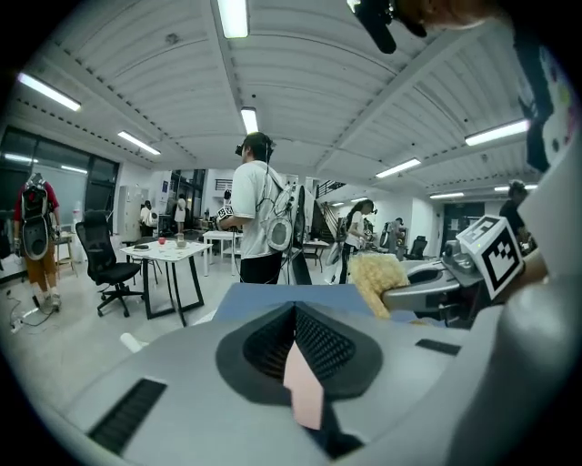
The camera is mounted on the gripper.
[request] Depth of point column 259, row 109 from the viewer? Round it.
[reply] 1.7 meters
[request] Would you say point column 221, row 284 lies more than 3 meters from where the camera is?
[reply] No
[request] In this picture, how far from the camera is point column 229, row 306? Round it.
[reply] 0.4 meters
